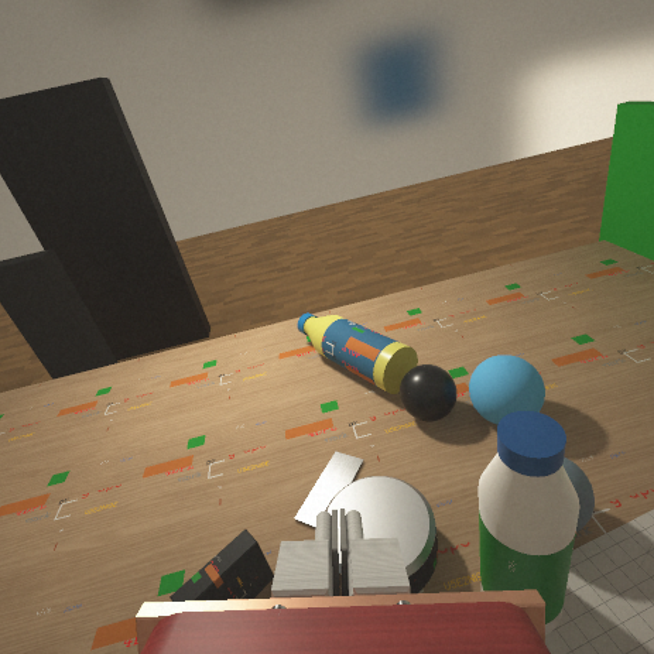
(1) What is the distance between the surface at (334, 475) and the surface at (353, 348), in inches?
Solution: about 5.7 inches
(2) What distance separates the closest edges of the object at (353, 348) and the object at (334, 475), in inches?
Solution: about 3.3 inches
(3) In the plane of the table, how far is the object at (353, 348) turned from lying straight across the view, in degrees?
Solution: about 51°
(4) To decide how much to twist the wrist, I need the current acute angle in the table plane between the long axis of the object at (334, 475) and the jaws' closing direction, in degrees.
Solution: about 61°
